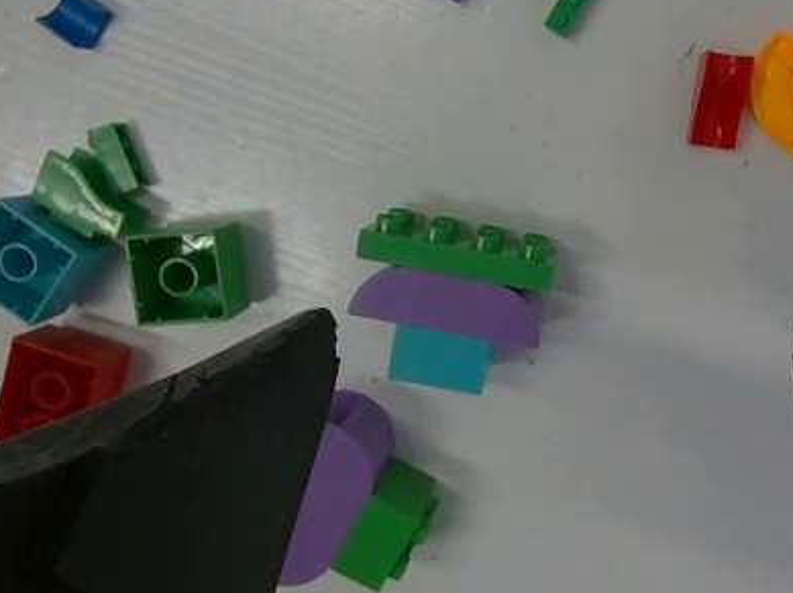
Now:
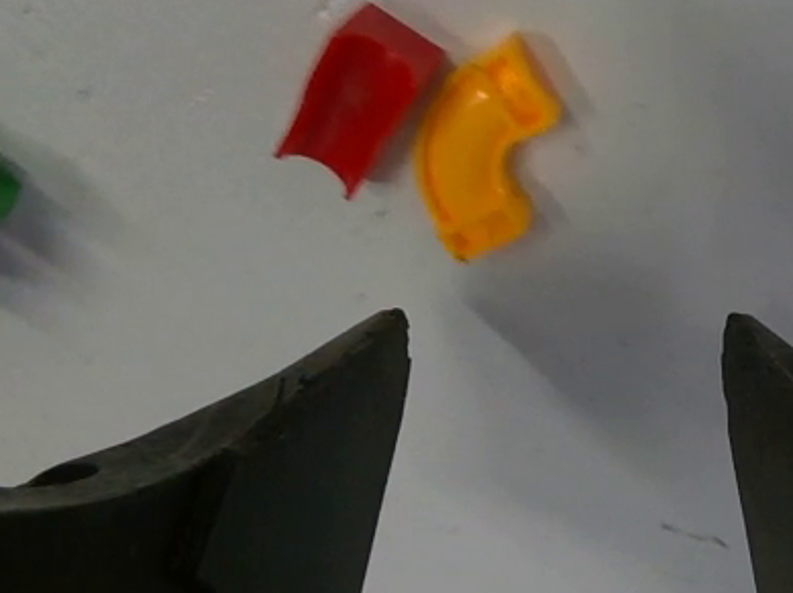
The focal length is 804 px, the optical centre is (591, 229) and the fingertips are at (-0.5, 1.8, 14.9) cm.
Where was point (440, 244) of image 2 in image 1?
[785, 153]
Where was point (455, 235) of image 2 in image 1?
[791, 143]
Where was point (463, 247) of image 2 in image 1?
out of view
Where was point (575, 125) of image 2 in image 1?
out of view
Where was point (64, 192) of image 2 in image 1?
[579, 242]
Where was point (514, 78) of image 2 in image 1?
[783, 49]
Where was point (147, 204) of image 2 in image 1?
[625, 225]
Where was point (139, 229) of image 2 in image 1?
[623, 242]
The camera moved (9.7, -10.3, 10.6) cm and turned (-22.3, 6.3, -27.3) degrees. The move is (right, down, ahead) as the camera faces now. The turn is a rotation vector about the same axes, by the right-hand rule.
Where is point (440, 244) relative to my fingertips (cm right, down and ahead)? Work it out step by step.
Same point in image 1: (785, 153)
Lens distortion: small
Without the rotation = (785, 153) rotated by (22.3, -6.3, 27.3) degrees = (801, -84)
Disparity in x = 801 - 440 = 361 px
Pixels from centre = 801 - 591 = 210 px
Depth = (focal length · move right - pixels from centre · move ahead) / disparity = (804 · 9.7 - 210 · 10.6) / 361 = (7798.8 - 2226) / 361 = 5572.8 / 361 = 15.4 cm
Right of the camera = (x - centre x) · depth / focal length = (440 - 591) · 15.4 / 804 = -2.9 cm
Down from the camera = (y - centre y) · depth / focal length = (244 - 229) · 15.4 / 804 = 0.3 cm
Offset = (right, down, depth) - fingertips = (-2.9, 0.3, 15.4) - (-0.5, 1.8, 14.9) = (-2.4, -1.5, 0.5) cm
Between the fingers? maybe
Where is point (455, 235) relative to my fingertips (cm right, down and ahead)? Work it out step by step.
Same point in image 1: (791, 143)
Lens distortion: small
Without the rotation = (791, 143) rotated by (22.3, -6.3, 27.3) degrees = (812, -91)
Disparity in x = 812 - 455 = 357 px
Pixels from centre = 812 - 591 = 221 px
Depth = (focal length · move right - pixels from centre · move ahead) / disparity = (804 · 9.7 - 221 · 10.6) / 357 = (7798.8 - 2342.6) / 357 = 5456.2 / 357 = 15.3 cm
Right of the camera = (x - centre x) · depth / focal length = (455 - 591) · 15.3 / 804 = -2.6 cm
Down from the camera = (y - centre y) · depth / focal length = (235 - 229) · 15.3 / 804 = 0.1 cm
Offset = (right, down, depth) - fingertips = (-2.6, 0.1, 15.3) - (-0.5, 1.8, 14.9) = (-2.1, -1.7, 0.4) cm
Between the fingers? no
